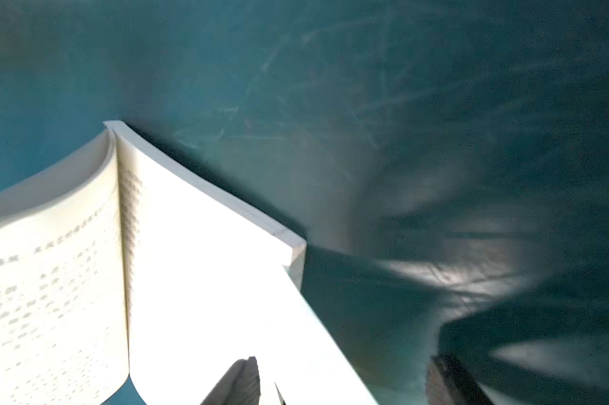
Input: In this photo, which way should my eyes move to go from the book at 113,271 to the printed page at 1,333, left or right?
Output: left
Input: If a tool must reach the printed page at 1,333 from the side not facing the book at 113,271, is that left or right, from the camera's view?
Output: left
